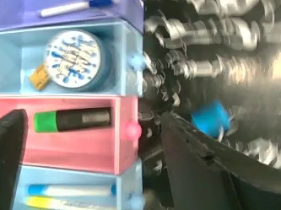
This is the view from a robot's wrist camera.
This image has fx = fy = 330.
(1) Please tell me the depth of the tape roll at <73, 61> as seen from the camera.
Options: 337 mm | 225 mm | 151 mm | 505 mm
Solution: 337 mm
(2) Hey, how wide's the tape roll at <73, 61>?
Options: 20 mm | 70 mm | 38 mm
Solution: 70 mm
